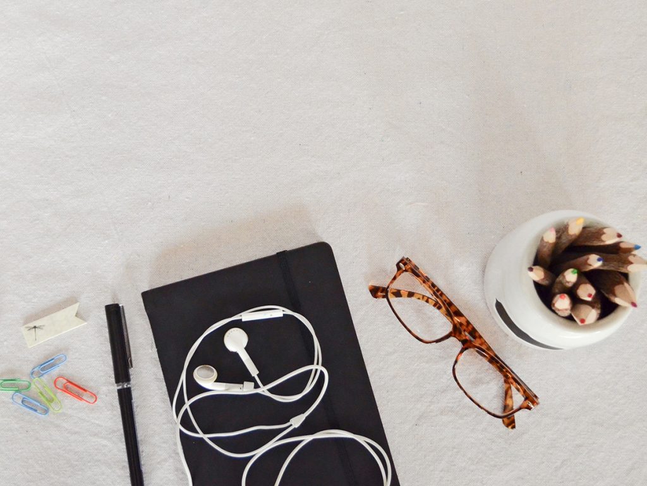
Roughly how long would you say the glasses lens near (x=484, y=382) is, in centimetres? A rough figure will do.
5 centimetres
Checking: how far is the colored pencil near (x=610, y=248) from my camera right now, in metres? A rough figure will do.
0.50 metres
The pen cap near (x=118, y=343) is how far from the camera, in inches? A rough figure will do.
22 inches
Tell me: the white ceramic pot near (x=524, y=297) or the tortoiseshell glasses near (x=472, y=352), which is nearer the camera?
the white ceramic pot
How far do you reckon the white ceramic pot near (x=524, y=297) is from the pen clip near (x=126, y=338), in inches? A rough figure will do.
11 inches
